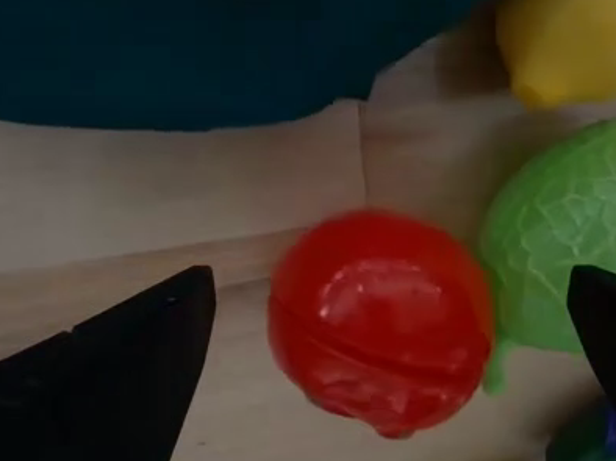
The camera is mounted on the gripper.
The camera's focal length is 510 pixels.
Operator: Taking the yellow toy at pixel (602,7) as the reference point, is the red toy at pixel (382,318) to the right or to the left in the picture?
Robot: Left.
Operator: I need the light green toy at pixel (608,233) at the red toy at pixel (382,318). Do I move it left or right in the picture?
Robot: Left.
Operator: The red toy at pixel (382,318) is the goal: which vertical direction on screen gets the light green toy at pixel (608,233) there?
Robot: Down.
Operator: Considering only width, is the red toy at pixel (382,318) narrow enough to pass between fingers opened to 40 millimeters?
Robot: Nope.
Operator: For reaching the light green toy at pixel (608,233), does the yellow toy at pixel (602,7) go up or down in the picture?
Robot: Down.
